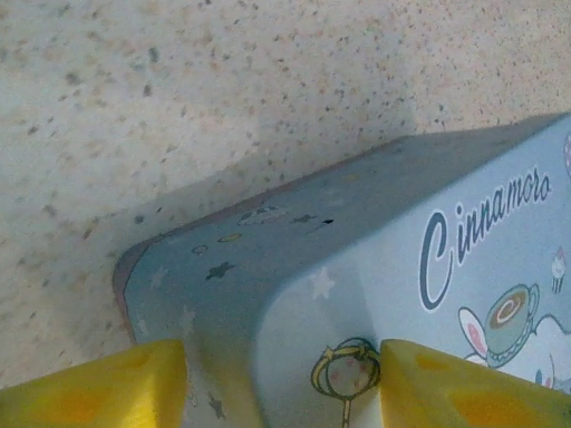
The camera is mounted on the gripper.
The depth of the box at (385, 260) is 9.2 centimetres.
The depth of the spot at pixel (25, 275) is 11.5 centimetres.
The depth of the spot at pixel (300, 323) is 7.9 centimetres.
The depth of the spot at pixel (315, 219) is 11.1 centimetres.
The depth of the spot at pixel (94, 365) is 7.7 centimetres.
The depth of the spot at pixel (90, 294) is 12.6 centimetres.
